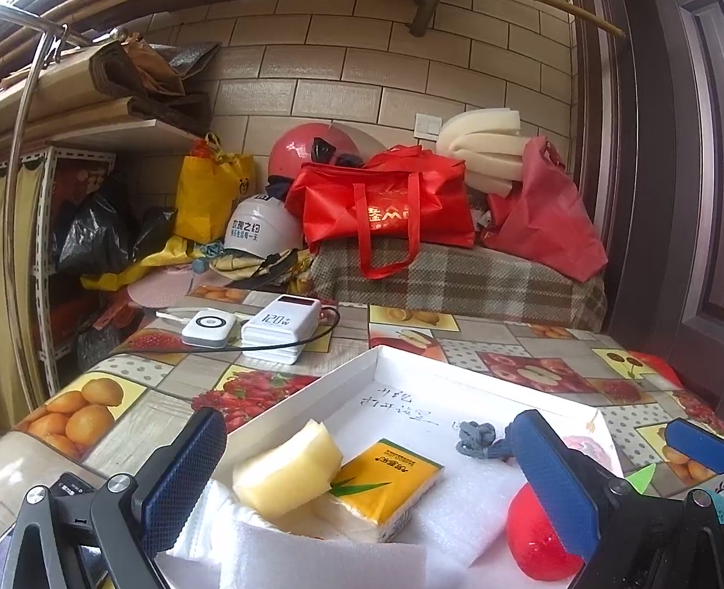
does the point at (276, 379) sit closer to the lens than the point at (454, 254) does
(yes/no) yes
How far is the point at (165, 69) to the point at (542, 191), in mm? approximately 1003mm
Find the depth of the point at (166, 56). In mm, please. approximately 646mm
What is the depth value of the point at (393, 23), in mm? approximately 904mm
What is the depth value of the point at (612, 109), in mm? approximately 701mm
What is the depth value of the point at (542, 191), in mm? approximately 701mm
Where along the depth axis is the point at (165, 69), counting from the camera, in mm? approximately 656mm
